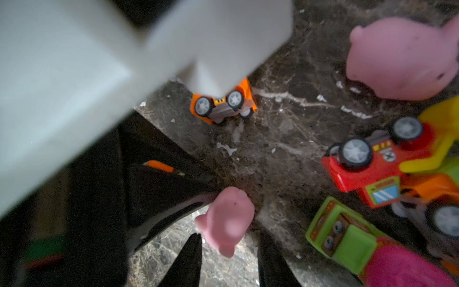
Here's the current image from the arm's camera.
In the gripper's forward direction, the gap from the tips to the pink pig near [223, 224] measures 1 centimeter.
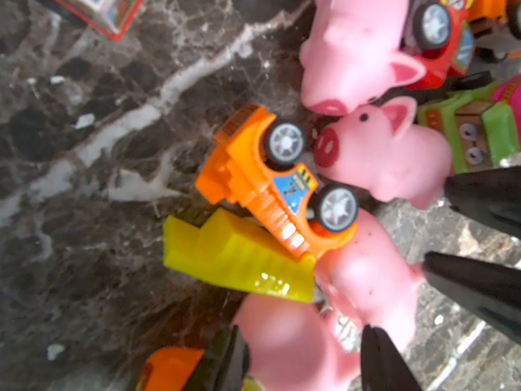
In the gripper's forward direction, the gap from the tips to the pink pig near [353, 60] measures 3 centimeters.
